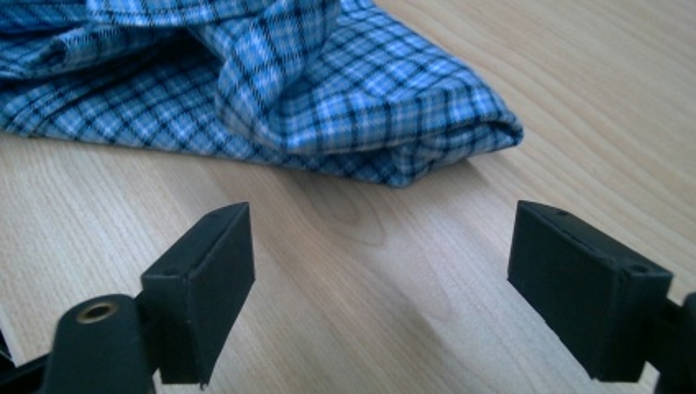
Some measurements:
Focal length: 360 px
pixel (542, 301) or pixel (486, 373) farther away	Pixel (486, 373)
pixel (588, 253) or pixel (432, 97) farther away	Pixel (432, 97)
pixel (458, 222) or the shirt at pixel (394, 123) farther away	Pixel (458, 222)
the shirt at pixel (394, 123) / pixel (458, 222) distance	5.3 centimetres
pixel (265, 355) z distance from camera	11.8 centimetres
